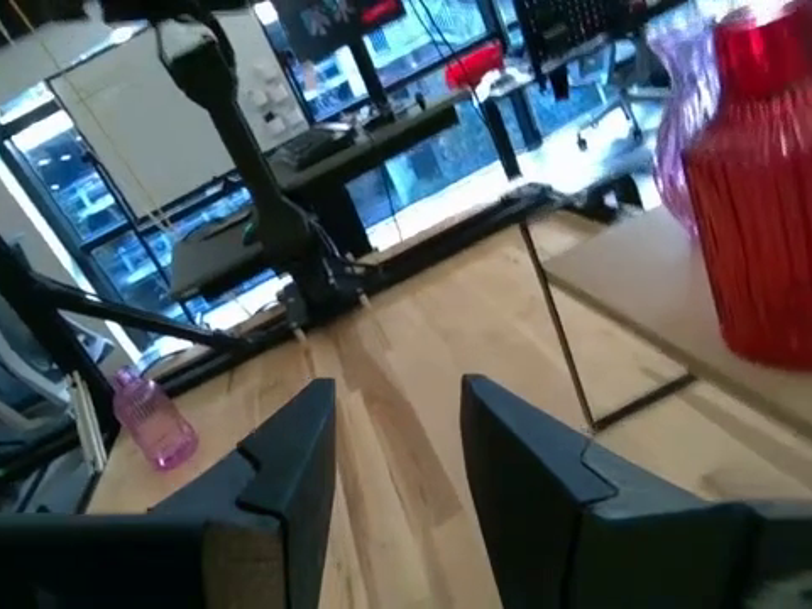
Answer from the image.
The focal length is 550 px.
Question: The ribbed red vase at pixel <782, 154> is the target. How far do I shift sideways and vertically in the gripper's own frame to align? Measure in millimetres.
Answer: 128 to the right, 40 up

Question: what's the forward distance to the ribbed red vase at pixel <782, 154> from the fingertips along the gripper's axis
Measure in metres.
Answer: 0.08

